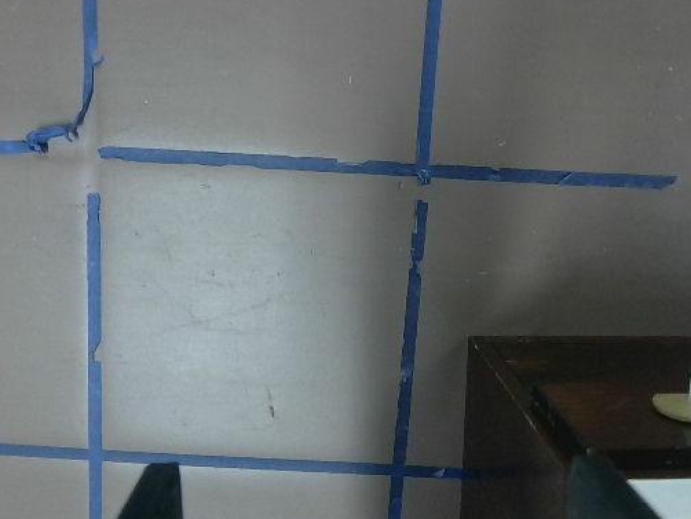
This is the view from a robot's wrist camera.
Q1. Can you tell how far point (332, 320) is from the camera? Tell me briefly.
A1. The z-distance from the camera to point (332, 320) is 0.49 meters.

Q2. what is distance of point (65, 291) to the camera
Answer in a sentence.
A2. Relative to the camera, point (65, 291) sits at a depth of 0.47 meters.

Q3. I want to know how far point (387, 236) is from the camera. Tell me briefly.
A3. The picture puts point (387, 236) at a depth of 0.47 meters.

